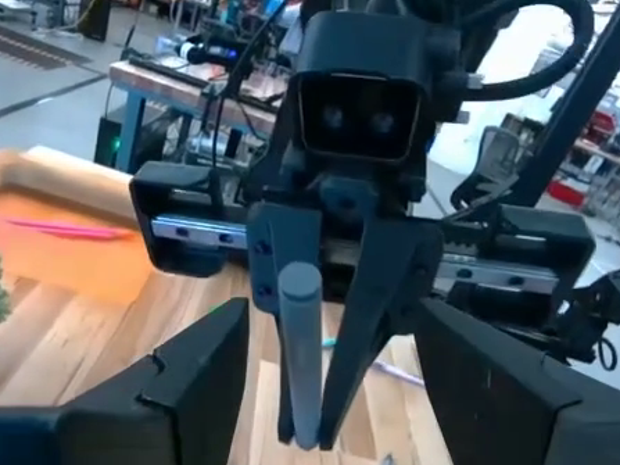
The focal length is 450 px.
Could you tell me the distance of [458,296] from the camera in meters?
0.207

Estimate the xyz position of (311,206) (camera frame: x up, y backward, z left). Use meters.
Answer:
(0.011, -0.188, 0.000)

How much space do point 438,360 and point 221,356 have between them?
1.80 inches

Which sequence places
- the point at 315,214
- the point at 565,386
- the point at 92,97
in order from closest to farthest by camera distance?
the point at 565,386, the point at 315,214, the point at 92,97

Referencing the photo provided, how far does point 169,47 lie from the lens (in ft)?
6.322

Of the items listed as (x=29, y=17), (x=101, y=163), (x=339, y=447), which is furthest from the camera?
(x=29, y=17)

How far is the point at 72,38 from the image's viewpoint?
5.358m

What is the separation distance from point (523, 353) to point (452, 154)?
5.098m

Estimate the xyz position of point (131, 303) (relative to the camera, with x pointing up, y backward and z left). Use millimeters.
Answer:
(-85, -533, 215)

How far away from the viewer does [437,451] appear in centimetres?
49.4

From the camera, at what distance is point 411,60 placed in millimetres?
162

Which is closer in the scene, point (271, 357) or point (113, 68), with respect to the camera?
point (271, 357)

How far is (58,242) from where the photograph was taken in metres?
0.583

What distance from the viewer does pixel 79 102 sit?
3774 millimetres

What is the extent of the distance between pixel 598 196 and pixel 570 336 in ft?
18.459

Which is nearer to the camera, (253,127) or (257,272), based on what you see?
(257,272)

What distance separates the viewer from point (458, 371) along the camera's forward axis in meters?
0.085

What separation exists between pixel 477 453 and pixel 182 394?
5.3 centimetres

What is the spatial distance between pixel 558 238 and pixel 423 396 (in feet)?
1.497

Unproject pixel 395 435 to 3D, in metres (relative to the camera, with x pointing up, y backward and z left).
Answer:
(-0.225, -0.495, -0.095)

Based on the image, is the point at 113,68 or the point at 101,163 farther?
the point at 101,163

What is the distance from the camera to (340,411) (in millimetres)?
146

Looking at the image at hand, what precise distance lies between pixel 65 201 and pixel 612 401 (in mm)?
719
